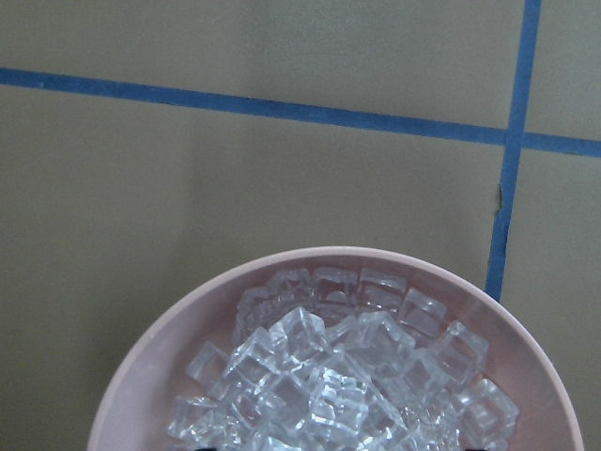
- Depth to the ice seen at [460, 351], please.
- Approximately 8.3in.
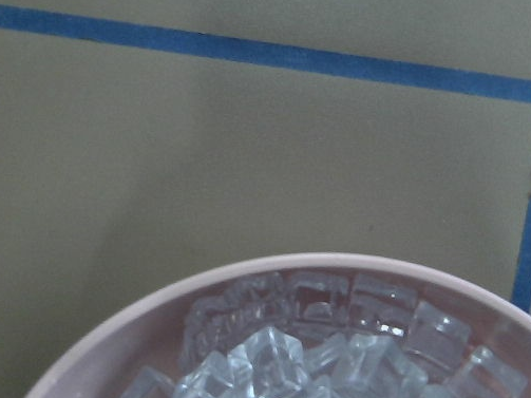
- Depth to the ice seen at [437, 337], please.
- Approximately 6.8in.
